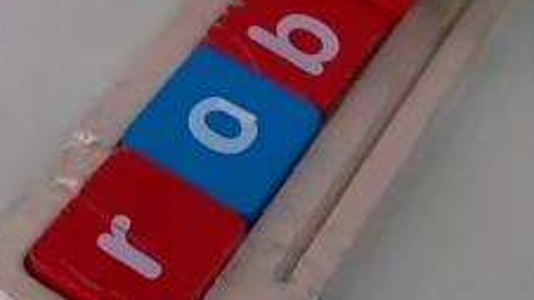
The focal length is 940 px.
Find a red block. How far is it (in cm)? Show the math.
Position in the image: (140, 246)
Opposite edges: (71, 203), (204, 289)
Apparent size = √((204 - 71)² + (289 - 203)²) = 158 px
True size ≈ 3.0 cm
Depth = focal length · true size / apparent size = 940 · 3.0 / 158 = 17.8 cm
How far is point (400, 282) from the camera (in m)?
0.18
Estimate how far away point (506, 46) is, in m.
0.20
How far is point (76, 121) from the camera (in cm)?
18.9
